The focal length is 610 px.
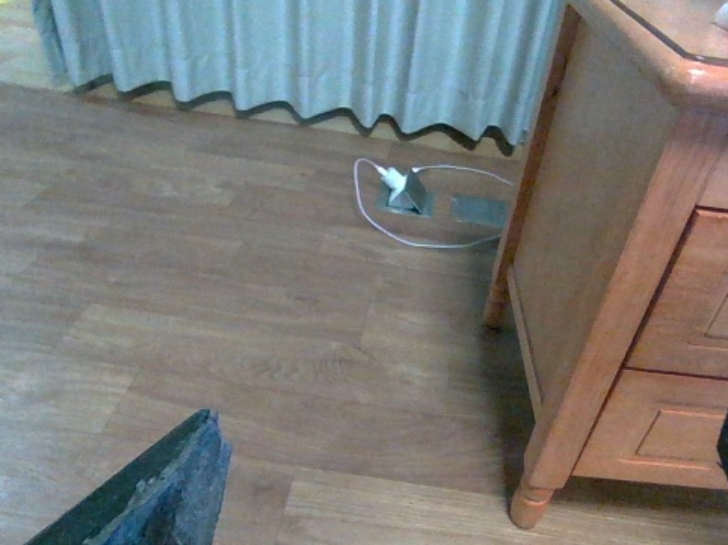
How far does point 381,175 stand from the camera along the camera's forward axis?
139.6cm

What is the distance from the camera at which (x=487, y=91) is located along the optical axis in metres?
1.531

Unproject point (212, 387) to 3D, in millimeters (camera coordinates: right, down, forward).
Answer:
(-205, 157, 825)

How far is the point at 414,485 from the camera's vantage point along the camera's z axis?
0.707m

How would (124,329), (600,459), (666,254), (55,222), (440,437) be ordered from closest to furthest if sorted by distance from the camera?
1. (666,254)
2. (600,459)
3. (440,437)
4. (124,329)
5. (55,222)

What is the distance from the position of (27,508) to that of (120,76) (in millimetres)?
1196

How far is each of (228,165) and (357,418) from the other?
78.0 cm

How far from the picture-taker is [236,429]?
76.6 cm

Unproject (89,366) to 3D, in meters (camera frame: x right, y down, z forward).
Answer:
(-0.374, 0.129, 0.841)

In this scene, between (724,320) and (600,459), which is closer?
(724,320)

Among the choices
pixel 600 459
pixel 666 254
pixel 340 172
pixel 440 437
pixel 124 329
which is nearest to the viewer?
pixel 666 254

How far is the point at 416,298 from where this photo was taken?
1.025m

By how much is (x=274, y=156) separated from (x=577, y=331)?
41.90 inches

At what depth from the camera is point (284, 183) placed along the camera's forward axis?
132.7 cm

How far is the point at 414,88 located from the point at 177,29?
22.71 inches

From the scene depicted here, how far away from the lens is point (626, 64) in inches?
18.39

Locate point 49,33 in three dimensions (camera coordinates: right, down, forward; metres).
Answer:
(-0.755, -0.572, 1.542)

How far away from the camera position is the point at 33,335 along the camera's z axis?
0.881 metres

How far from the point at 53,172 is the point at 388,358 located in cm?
82.8

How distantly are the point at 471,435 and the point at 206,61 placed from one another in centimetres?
119.9

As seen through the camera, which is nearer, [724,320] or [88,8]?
[724,320]

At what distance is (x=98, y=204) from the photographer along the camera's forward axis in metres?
1.183

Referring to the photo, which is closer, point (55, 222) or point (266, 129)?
point (55, 222)
